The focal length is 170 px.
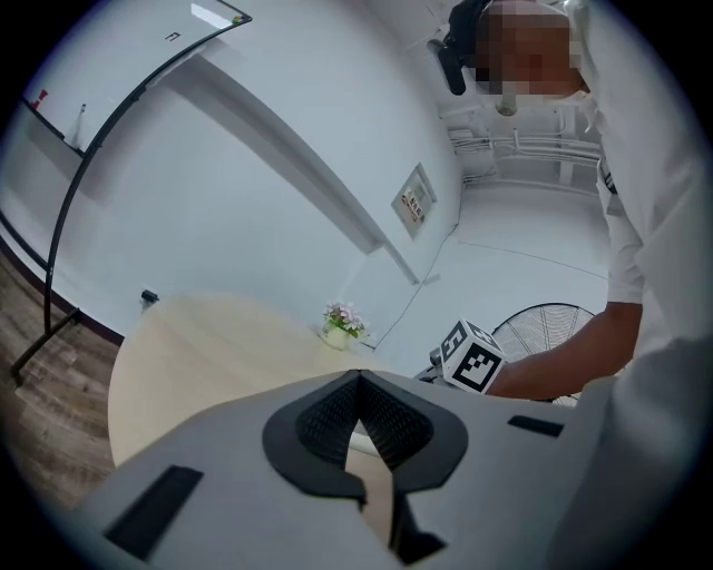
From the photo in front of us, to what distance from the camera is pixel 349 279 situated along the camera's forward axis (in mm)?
1297

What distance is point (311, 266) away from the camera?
107.5 cm

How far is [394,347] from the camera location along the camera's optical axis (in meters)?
1.552

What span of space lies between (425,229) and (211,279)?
1.677m

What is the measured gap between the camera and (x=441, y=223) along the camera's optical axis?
1618mm

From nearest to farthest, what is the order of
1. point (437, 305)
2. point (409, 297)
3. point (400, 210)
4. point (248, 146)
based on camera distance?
point (248, 146), point (400, 210), point (437, 305), point (409, 297)

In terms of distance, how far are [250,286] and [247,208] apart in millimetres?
430

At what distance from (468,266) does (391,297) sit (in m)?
0.828

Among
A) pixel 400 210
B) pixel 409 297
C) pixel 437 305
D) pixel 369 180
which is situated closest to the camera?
pixel 369 180

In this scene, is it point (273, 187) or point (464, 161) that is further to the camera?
point (464, 161)

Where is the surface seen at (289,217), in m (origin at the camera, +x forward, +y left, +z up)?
(0.896, 0.383, 0.398)

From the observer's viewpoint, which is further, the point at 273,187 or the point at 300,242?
the point at 300,242

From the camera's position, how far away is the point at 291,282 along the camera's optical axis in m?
1.022

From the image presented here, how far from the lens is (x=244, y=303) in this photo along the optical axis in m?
0.499

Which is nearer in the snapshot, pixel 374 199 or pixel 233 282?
pixel 233 282

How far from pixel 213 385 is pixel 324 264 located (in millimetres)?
1014

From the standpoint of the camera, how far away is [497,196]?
148.8 centimetres

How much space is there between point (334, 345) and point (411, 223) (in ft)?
3.999

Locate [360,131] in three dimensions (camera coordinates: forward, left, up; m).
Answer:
(0.815, -0.030, 0.947)

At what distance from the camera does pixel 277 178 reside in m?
0.787

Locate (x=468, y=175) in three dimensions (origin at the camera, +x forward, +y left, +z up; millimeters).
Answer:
(1658, -1424, 1402)

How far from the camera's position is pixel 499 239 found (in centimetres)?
134.1

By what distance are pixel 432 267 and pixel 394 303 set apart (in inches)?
22.92
